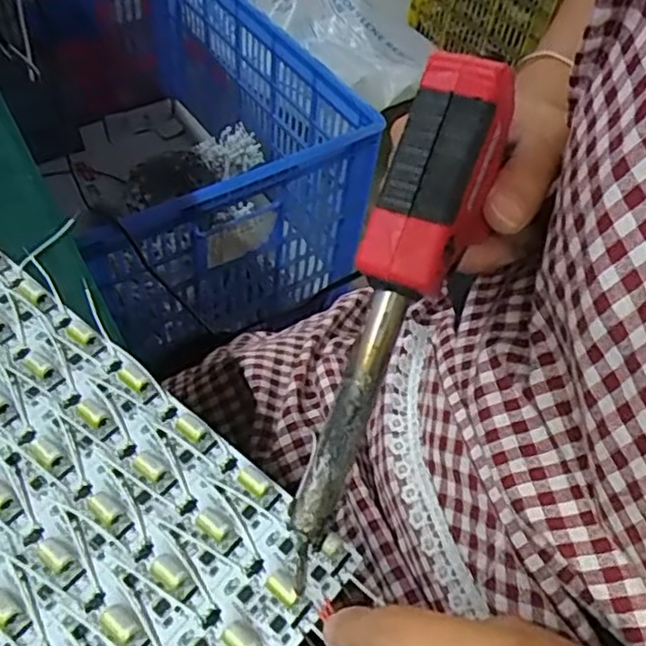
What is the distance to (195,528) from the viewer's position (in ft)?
0.840

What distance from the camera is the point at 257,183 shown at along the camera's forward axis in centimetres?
80.8

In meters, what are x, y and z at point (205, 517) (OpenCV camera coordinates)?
(-0.044, 0.073, 0.251)

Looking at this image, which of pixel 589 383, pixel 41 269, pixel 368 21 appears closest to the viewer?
pixel 589 383

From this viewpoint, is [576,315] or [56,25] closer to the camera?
[576,315]

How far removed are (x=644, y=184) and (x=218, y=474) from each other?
0.186m

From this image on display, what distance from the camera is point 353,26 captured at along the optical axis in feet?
4.717

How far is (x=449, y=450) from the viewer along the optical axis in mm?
308

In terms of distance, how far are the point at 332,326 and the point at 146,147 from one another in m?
1.098

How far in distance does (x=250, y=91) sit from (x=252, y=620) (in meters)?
1.066

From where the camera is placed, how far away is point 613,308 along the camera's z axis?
20.0 cm

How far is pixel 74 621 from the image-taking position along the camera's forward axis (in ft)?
0.769

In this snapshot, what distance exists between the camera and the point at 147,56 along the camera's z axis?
1329 mm

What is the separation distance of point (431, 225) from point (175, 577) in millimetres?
152

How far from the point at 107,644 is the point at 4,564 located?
0.049 m

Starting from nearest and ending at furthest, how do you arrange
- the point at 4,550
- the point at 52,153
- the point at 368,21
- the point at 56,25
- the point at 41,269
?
the point at 4,550, the point at 41,269, the point at 56,25, the point at 52,153, the point at 368,21

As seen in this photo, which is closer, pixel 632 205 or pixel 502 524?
pixel 632 205

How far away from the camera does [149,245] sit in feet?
2.606

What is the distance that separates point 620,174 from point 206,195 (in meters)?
0.637

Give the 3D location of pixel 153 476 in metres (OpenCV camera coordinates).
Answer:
(-0.066, 0.060, 0.260)

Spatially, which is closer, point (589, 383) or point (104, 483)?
point (589, 383)

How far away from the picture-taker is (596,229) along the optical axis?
0.673ft

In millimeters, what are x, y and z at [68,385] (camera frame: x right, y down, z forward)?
(-109, 27, 286)
